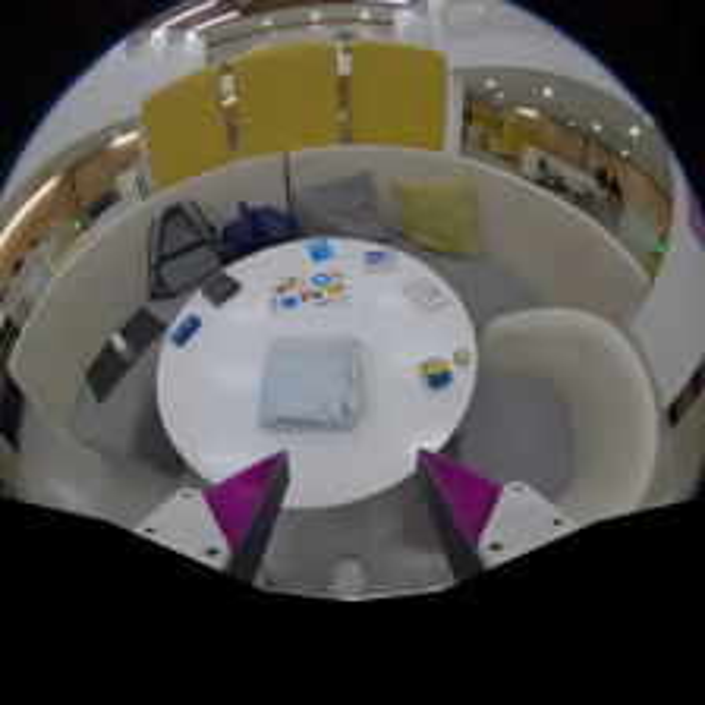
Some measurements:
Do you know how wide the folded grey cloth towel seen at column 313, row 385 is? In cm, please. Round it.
19 cm.

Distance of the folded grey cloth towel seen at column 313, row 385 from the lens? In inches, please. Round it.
20 in.

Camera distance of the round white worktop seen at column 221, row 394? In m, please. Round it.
0.55 m.

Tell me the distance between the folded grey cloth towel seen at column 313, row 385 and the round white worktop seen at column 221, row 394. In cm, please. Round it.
21 cm.

